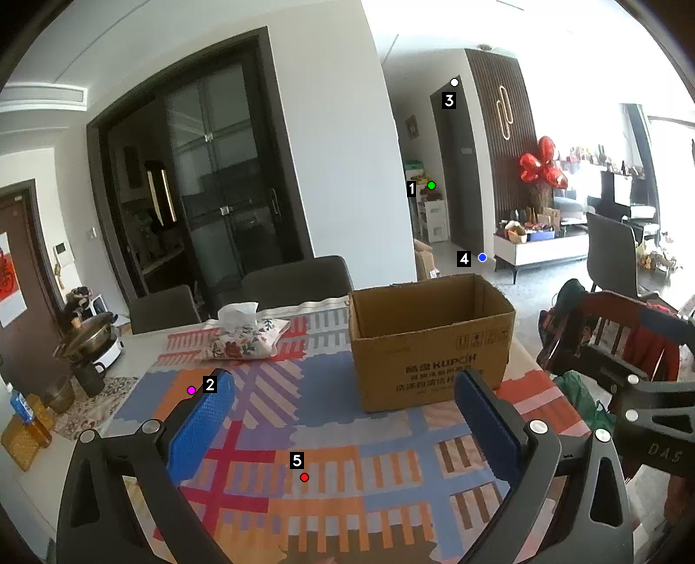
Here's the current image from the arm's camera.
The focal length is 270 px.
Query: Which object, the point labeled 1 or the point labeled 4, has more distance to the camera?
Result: The point labeled 1
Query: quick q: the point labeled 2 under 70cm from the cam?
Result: Yes
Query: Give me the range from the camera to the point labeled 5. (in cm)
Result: 30cm
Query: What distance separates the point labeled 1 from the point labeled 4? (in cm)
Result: 154cm
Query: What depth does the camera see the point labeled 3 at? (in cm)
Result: 203cm
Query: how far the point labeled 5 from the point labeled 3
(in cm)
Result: 333cm
